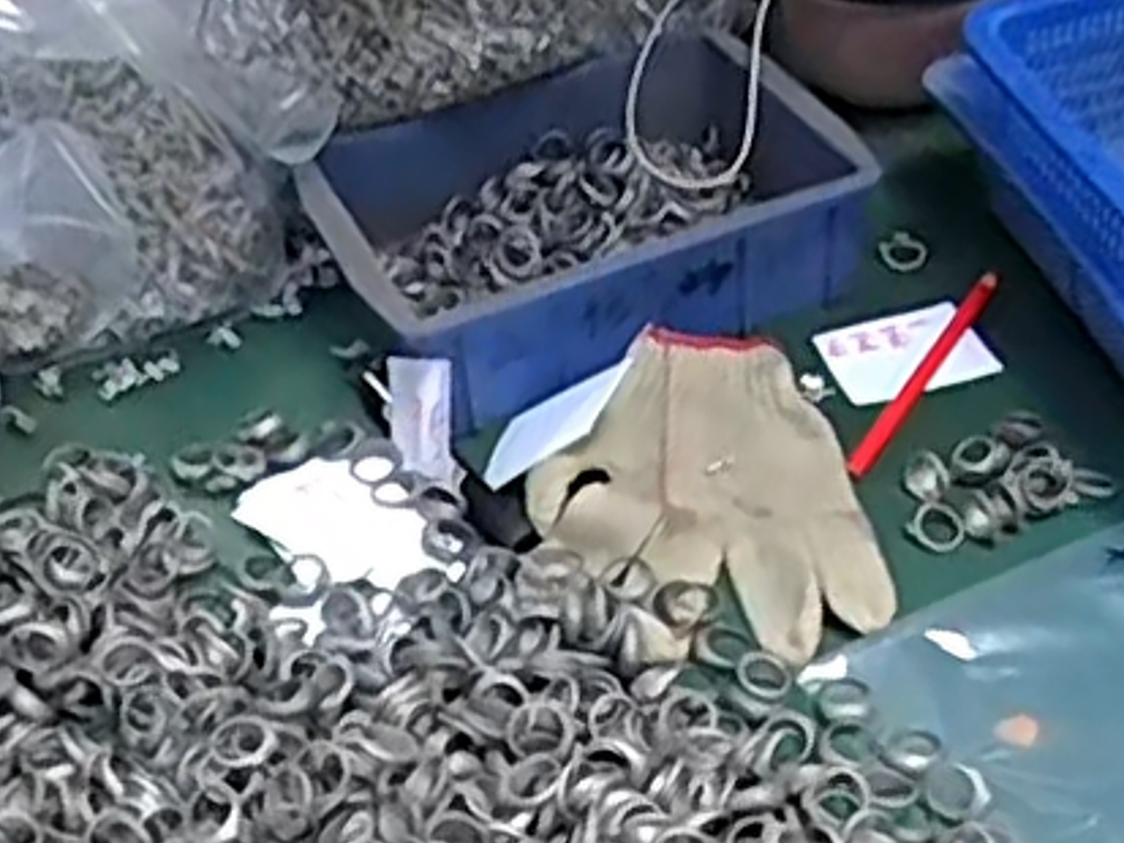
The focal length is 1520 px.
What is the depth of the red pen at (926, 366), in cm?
70.0
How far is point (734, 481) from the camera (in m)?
0.632
